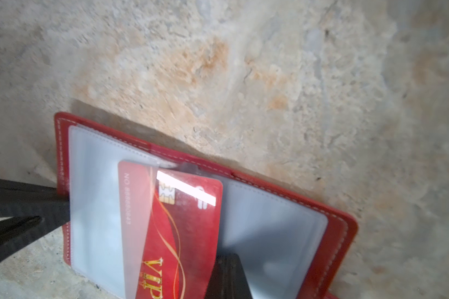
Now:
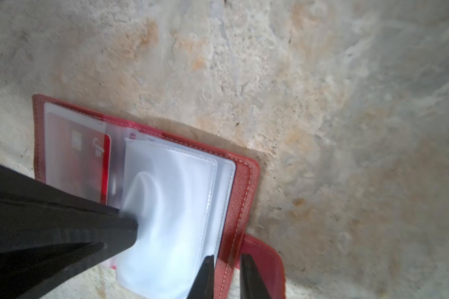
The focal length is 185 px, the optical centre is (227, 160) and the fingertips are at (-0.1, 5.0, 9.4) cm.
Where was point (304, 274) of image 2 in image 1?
out of view
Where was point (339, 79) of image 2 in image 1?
out of view
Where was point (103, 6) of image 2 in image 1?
[154, 13]
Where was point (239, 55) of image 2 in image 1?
[334, 102]
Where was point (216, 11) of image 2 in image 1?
[313, 44]
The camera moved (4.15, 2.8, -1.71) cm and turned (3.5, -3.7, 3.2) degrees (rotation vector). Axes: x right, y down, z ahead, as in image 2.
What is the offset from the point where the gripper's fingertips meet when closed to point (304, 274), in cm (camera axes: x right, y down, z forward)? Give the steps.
Match in image 1: out of view, so can't triangulate
Depth: about 9.9 cm
Right of the camera: about 4.2 cm
Down from the camera: about 5.7 cm
Offset = (right, down, depth) - fingertips = (4.2, 5.7, 9.9) - (-0.1, 5.0, 9.4) = (4.3, 0.7, 0.5) cm
Would closing now pinch that exact spot? maybe
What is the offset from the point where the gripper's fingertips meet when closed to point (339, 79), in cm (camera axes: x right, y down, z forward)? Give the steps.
Match in image 1: out of view, so can't triangulate
Depth: about 8.0 cm
Right of the camera: about 4.9 cm
Down from the camera: about -3.3 cm
Offset = (right, down, depth) - fingertips = (4.9, -3.3, 8.0) - (-0.1, 5.0, 9.4) = (5.0, -8.3, -1.4) cm
Would closing now pinch that exact spot? no
